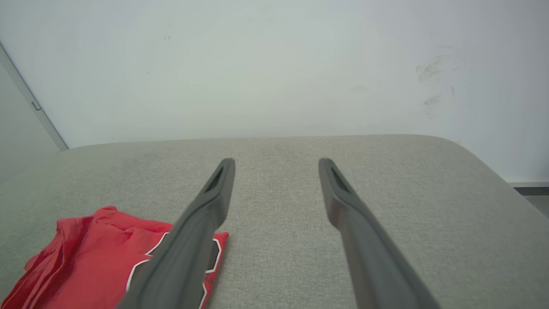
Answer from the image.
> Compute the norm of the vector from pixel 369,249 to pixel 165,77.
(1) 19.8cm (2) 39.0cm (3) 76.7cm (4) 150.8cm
3
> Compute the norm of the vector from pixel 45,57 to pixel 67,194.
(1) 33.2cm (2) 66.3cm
2
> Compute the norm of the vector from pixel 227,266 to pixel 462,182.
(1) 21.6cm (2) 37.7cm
2
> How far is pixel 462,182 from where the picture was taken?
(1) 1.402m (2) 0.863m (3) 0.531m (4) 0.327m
4
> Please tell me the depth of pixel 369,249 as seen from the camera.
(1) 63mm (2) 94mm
1
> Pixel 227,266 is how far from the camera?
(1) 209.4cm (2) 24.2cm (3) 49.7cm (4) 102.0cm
2
